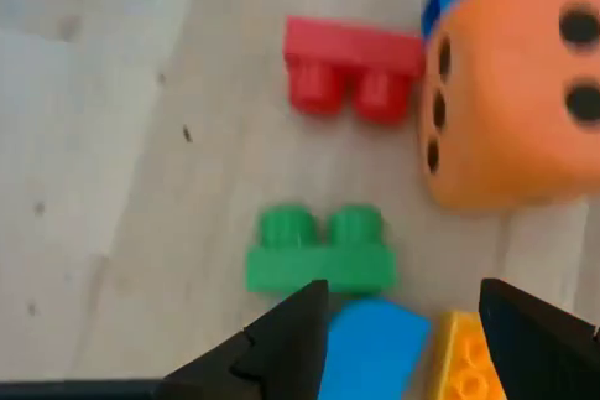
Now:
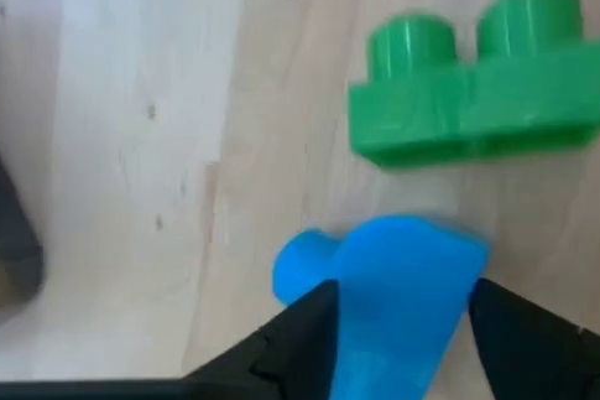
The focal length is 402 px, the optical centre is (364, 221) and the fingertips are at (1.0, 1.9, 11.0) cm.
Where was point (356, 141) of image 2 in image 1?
[250, 282]
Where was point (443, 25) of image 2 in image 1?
[307, 215]
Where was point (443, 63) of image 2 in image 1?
[307, 243]
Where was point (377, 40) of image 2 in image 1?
[266, 221]
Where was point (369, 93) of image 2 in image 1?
[260, 255]
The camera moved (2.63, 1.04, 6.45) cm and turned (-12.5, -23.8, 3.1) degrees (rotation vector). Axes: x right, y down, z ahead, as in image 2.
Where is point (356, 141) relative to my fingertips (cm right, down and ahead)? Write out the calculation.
Same point in image 1: (250, 282)
Lens distortion: small
With the camera's turn undone = (250, 282) rotated by (12.5, 23.8, -3.1) degrees = (422, 193)
Parallax in x = 422 - 356 = 66 px
Pixels from centre = 422 - 364 = 58 px
Depth = (focal length * move right - pixels from centre * move ahead) / parallax = (402 * 2.63 - 58 * 6.45) / 66 = (1057.26 - 374.1) / 66 = 683.16 / 66 = 10.4 cm
Right of the camera = (x - centre x) * depth / focal length = (356 - 364) * 10.4 / 402 = -0.2 cm
Down from the camera = (y - centre y) * depth / focal length = (141 - 221) * 10.4 / 402 = -2.1 cm
From the fingertips = (right, down, depth) - fingertips = (-0.2, -2.1, 10.4) - (1.0, 1.9, 11.0) = (-1.2, -4.0, -0.6) cm
Between the fingers? no
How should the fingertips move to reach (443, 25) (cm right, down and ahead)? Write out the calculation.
Same point in image 1: (307, 215)
Lens distortion: small
With the camera's turn undone = (307, 215) rotated by (12.5, 23.8, -3.1) degrees = (476, 121)
Parallax in y = 121 - 25 = 96 px
Pixels from centre = 121 - 221 = -100 px
Depth = (focal length * move down - pixels from centre * move ahead) / parallax = (402 * 1.04 - (-100) * 6.45) / 96 = (418.08 - (-645)) / 96 = 1063.08 / 96 = 11.1 cm
Right of the camera = (x - centre x) * depth / focal length = (443 - 364) * 11.1 / 402 = 2.2 cm
Down from the camera = (y - centre y) * depth / focal length = (25 - 221) * 11.1 / 402 = -5.4 cm
From the fingertips = (right, down, depth) - fingertips = (2.2, -5.4, 11.1) - (1.0, 1.9, 11.0) = (1.2, -7.3, 0.1) cm
Between the fingers? no
